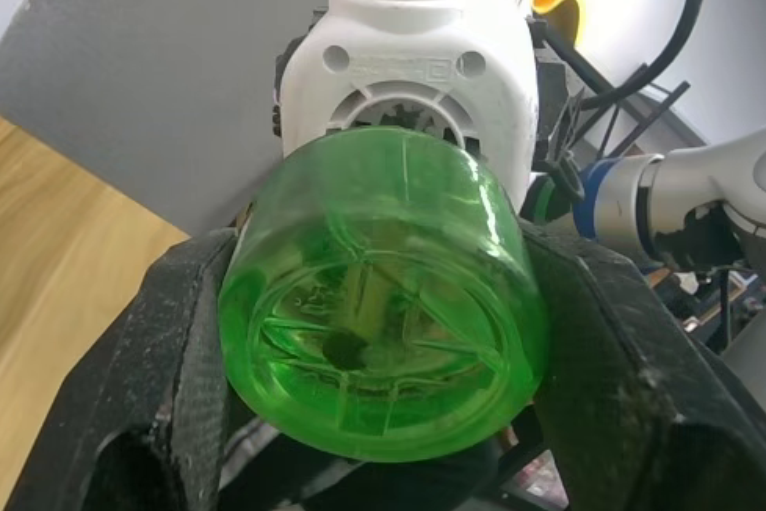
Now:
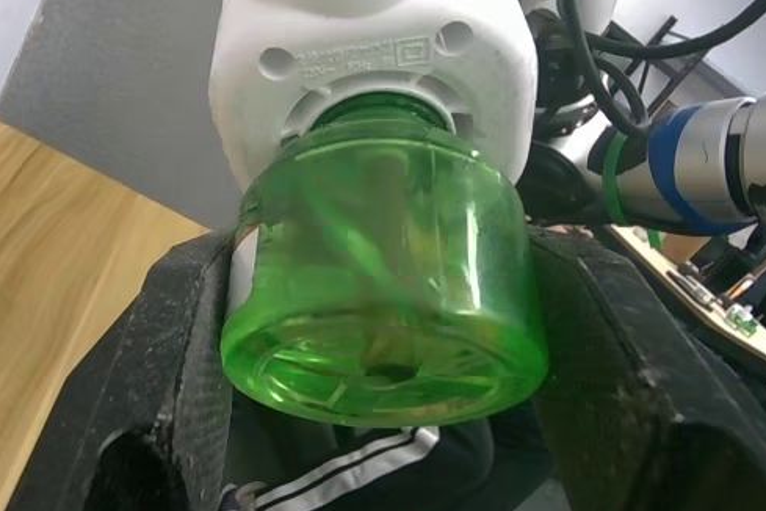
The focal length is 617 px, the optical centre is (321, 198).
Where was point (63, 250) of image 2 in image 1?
[28, 231]
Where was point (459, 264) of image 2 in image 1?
moved
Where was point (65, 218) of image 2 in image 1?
[33, 201]
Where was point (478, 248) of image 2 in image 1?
moved
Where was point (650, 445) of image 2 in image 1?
on the gripper
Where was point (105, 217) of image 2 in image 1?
[73, 203]
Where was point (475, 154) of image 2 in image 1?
moved
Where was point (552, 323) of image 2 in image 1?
on the gripper
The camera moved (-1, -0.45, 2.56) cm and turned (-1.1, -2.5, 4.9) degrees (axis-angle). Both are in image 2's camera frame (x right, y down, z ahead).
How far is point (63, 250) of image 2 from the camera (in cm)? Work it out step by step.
Same point in image 1: (28, 231)
Lens distortion: small
Without the rotation = (28, 231) rotated by (1.1, 2.5, -4.9) degrees = (64, 242)
Shift in y = 242 − 250 = -8 px, too small to triangulate
Estimated depth ≈ 48.0 cm
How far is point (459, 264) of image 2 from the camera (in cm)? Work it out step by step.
Same point in image 1: it moved, so can't triangulate
Estimated depth ≈ 7.3 cm
